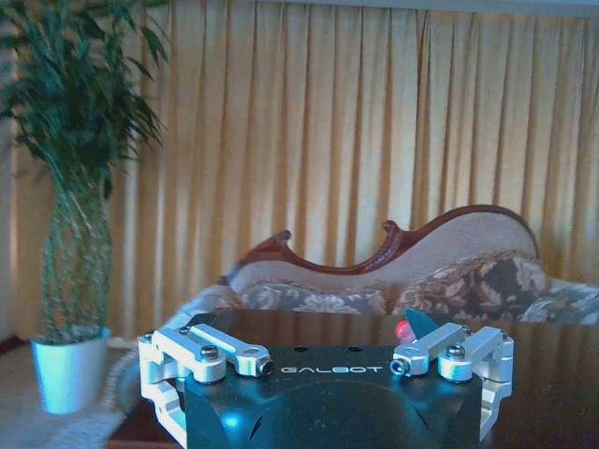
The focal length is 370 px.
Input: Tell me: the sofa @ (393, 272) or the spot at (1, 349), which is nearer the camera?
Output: sofa @ (393, 272)
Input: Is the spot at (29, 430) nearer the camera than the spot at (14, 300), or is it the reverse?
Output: spot at (29, 430)
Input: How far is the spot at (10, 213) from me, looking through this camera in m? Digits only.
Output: 2.38
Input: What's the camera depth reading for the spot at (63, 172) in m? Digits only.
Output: 1.73
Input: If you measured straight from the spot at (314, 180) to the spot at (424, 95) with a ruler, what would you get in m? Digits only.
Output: 0.93
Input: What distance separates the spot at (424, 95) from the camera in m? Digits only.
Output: 2.46
